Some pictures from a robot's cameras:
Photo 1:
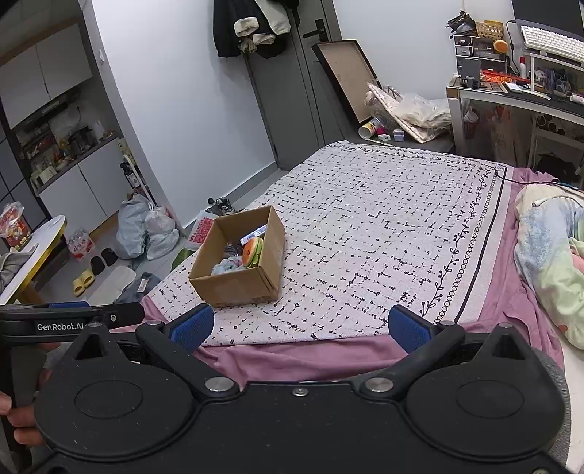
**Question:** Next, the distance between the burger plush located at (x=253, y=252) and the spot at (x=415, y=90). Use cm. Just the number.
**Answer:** 114.1

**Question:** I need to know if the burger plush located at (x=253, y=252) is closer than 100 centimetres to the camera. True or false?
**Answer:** true

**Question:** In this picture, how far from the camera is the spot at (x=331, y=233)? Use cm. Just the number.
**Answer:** 60.3

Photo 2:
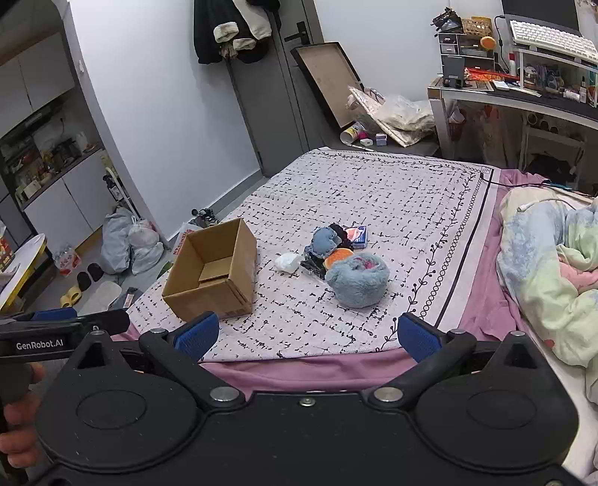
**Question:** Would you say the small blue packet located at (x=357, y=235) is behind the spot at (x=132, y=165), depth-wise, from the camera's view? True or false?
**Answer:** false

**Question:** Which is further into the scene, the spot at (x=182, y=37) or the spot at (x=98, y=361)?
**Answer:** spot at (x=182, y=37)

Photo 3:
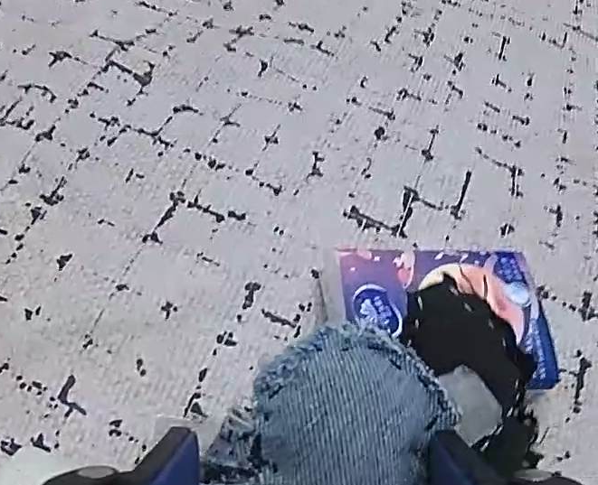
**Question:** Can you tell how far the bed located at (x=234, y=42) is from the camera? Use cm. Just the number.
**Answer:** 29.4

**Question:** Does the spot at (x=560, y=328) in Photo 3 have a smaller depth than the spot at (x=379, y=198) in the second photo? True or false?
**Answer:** true

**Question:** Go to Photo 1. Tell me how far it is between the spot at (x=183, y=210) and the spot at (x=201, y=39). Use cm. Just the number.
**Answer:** 109.6

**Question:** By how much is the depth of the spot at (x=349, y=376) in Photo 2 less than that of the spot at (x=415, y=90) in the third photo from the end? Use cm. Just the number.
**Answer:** 72.2

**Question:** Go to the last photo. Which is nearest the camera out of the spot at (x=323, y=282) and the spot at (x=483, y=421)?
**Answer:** spot at (x=483, y=421)

